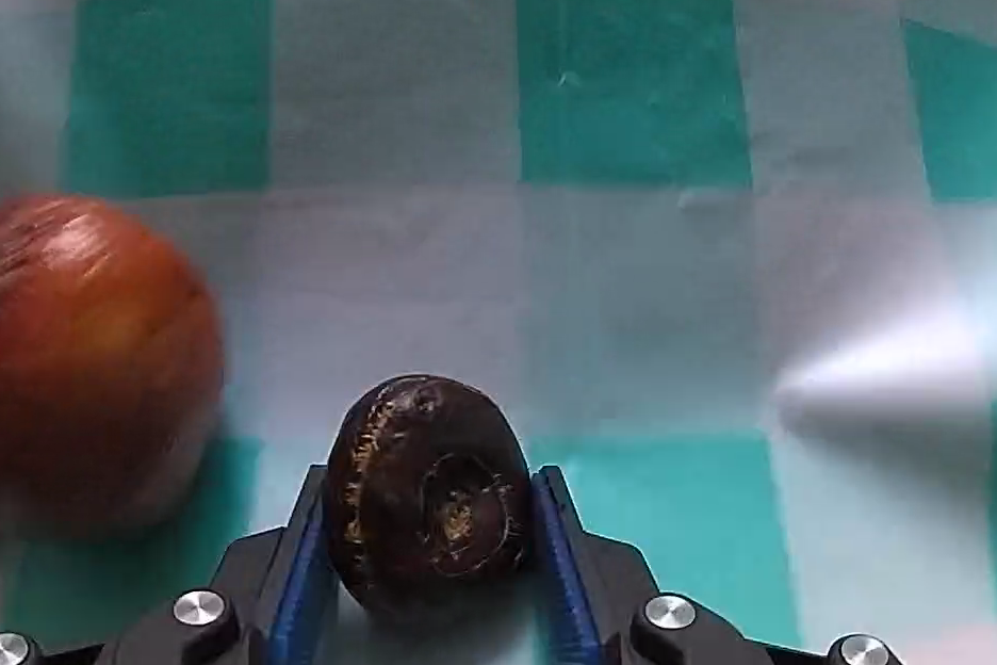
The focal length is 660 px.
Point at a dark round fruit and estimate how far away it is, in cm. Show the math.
Position in the image: (426, 507)
Endpoints: (384, 381), (456, 596)
Apparent span = √((456 − 384)² + (596 − 381)²) = 227 px
Real span ≈ 3.9 cm
Distance = focal length × real span ÷ apparent span = 660 × 3.9 ÷ 227 = 11.3 cm
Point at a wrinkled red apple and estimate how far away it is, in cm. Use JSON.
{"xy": [77, 363], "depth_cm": 9.1}
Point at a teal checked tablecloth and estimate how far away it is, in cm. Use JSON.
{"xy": [622, 86], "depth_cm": 13.9}
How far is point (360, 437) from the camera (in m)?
0.10
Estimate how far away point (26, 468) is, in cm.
8.8
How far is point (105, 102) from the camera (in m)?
0.14
